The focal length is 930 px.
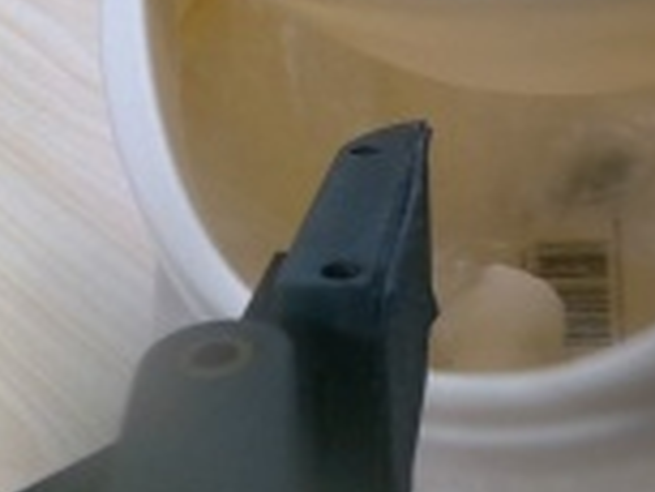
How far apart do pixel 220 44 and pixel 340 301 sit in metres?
0.094

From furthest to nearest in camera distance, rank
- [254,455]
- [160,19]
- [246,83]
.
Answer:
[246,83] > [160,19] > [254,455]

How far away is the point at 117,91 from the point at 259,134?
0.029 meters

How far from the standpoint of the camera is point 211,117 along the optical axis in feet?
0.510

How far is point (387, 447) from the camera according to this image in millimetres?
79

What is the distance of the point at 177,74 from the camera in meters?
0.148

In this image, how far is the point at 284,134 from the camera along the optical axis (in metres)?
0.173

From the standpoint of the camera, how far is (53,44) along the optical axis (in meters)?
0.389

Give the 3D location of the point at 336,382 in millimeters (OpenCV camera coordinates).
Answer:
(1, 11, 78)

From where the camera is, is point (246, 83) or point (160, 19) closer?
point (160, 19)

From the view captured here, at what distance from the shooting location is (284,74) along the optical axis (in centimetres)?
17.3

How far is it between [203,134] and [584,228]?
0.163 m

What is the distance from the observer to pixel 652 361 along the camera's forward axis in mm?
115

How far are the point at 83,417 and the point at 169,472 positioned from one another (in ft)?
0.812

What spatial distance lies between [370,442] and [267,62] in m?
0.104

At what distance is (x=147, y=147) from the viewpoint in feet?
0.471

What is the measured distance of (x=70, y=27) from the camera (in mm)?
392

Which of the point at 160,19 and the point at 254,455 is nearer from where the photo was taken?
the point at 254,455

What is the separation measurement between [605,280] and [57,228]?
0.186 m

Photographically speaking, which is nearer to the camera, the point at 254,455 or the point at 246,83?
the point at 254,455

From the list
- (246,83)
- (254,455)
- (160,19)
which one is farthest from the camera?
(246,83)

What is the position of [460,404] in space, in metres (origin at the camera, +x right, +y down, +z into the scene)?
(0.018, 0.020, 0.123)

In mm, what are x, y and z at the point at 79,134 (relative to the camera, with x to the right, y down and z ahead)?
(-88, -42, 359)
